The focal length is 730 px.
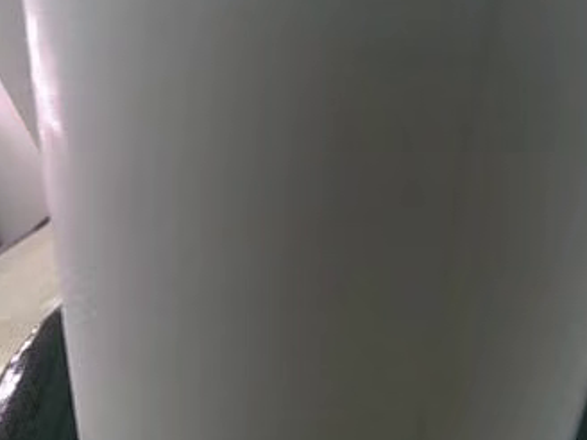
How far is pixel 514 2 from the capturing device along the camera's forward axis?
0.047 metres

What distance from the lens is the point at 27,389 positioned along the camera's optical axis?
6.3cm

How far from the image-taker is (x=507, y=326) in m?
0.058

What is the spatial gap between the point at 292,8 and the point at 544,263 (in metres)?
0.027

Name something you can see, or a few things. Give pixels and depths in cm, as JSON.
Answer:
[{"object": "leg", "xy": [357, 220], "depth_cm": 5.2}]

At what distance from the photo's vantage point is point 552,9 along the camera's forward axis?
1.90 inches

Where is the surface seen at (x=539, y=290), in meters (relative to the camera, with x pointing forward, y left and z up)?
(0.057, -0.019, -0.005)

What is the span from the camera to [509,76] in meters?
0.049

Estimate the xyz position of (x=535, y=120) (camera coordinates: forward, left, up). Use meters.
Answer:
(0.051, -0.016, 0.007)

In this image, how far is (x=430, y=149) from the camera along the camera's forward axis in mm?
50

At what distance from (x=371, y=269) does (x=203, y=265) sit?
1.2 cm

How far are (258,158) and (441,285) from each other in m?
0.017

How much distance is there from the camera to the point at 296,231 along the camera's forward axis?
2.04 inches

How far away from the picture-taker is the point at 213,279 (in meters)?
0.054
